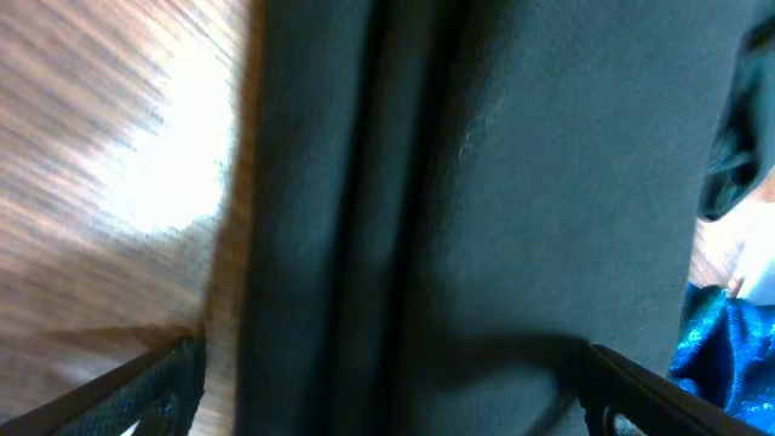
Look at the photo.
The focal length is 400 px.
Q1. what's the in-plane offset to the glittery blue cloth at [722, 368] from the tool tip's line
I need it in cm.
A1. Right by 14.5 cm / down by 6.0 cm.

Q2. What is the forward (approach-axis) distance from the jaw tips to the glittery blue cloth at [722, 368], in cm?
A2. 5.2 cm.

